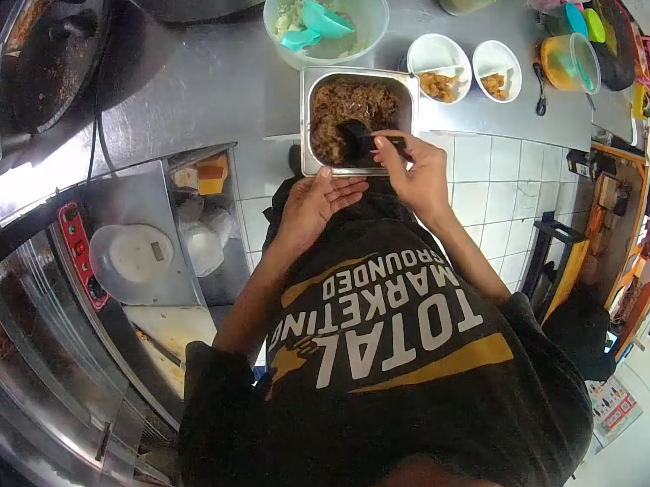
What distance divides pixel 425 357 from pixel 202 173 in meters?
0.942

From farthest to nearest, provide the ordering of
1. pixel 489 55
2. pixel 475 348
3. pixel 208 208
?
1. pixel 208 208
2. pixel 489 55
3. pixel 475 348

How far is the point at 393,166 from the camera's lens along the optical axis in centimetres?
30.8

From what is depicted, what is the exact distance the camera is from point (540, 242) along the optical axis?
5.387ft

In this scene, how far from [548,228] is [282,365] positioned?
7.348ft

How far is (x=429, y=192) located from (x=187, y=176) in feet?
3.116

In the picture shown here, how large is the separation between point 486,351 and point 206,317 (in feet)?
1.876

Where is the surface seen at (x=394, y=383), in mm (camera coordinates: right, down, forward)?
(57, 117, 196)

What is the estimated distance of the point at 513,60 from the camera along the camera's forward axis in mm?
333

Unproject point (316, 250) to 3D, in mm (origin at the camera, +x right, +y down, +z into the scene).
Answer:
(-12, 10, 380)

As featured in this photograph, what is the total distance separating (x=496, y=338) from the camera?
0.668 ft

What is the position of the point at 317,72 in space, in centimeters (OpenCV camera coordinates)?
(-1.2, -23.0, 30.6)

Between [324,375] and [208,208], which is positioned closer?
[324,375]

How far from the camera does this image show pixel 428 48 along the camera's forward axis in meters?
0.330

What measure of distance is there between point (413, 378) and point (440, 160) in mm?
242

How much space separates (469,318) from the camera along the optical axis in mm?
228

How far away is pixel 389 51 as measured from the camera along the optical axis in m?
0.415

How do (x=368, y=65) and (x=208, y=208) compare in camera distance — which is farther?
(x=208, y=208)

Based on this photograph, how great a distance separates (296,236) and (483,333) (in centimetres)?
26.0

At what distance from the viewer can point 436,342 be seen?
0.220m

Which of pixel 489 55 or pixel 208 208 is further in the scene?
pixel 208 208

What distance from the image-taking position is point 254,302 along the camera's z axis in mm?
369

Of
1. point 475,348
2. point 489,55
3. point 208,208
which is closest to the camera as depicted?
point 475,348
